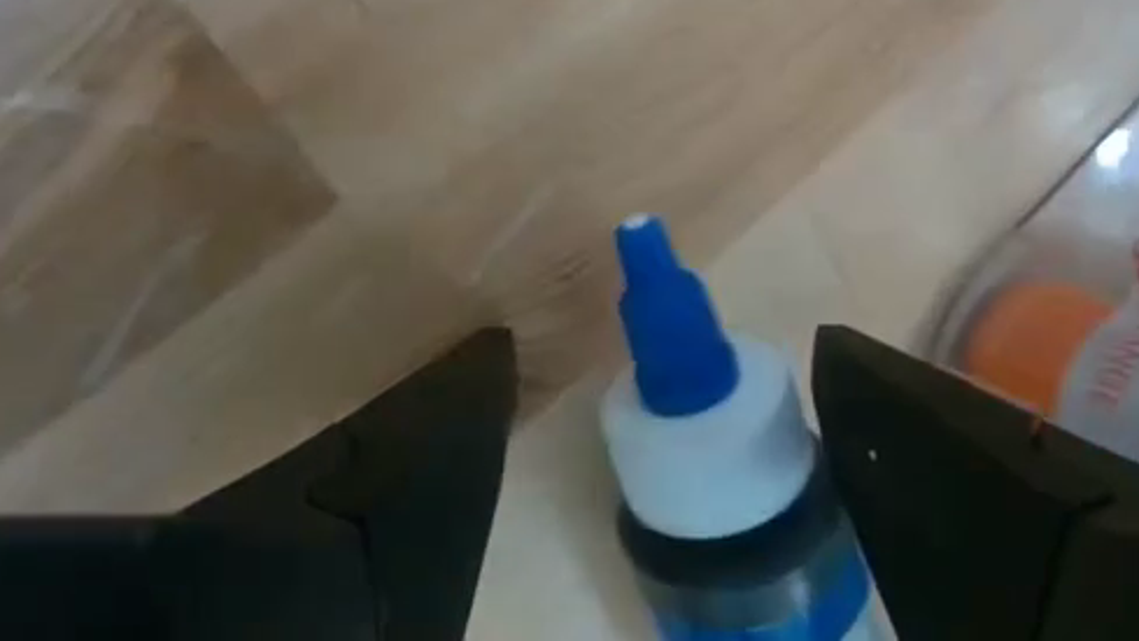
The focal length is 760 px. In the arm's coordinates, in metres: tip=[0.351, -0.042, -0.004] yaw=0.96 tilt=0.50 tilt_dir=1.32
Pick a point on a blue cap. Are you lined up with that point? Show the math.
Blue cap: pixel (685, 374)
Where the gripper would land: (670, 360)
Gap right in the picture ≈ -0.005 m
Gap up in the picture ≈ 0.003 m
Picture right, in the arm's axes = (cos(yaw), sin(yaw)) = (cos(0.96), sin(0.96)) = (0.574, 0.819)
Picture up, in the arm's axes = (-sin(yaw), cos(yaw)) = (-0.819, 0.574)
Move = gap right × picture right + gap up × picture up = -0.005 × (0.574, 0.819) + 0.003 × (-0.819, 0.574) = (-0.005, -0.002) m
New position = tip + move = (0.351, -0.042) + (-0.005, -0.002) = (0.346, -0.044) m
Length of the move = √((-0.005)² + (-0.002)²) = 0.005 m
Lined up (within 0.02 m)? 0.005 < 0.02, so yes
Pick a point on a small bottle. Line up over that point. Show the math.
Small bottle: pixel (732, 525)
Where the gripper would land: (670, 360)
Gap right in the picture ≈ -0.001 m
Gap up in the picture ≈ -0.016 m
Picture right, in the arm's axes = (cos(yaw), sin(yaw)) = (cos(0.96), sin(0.96)) = (0.574, 0.819)
Picture up, in the arm's axes = (-sin(yaw), cos(yaw)) = (-0.819, 0.574)
Move = gap right × picture right + gap up × picture up = -0.001 × (0.574, 0.819) + (-0.016) × (-0.819, 0.574) = (0.013, -0.010) m
New position = tip + move = (0.351, -0.042) + (0.013, -0.010) = (0.364, -0.052) m
Length of the move = √(0.013² + (-0.010)²) = 0.016 m
Lined up already (within 0.02 m)? 0.016 < 0.02, so yes
